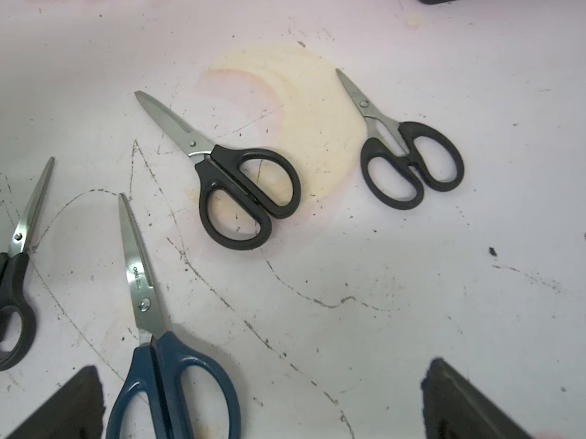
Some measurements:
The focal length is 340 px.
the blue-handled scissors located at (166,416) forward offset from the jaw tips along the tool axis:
0.042 metres.
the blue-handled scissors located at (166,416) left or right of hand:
Left.
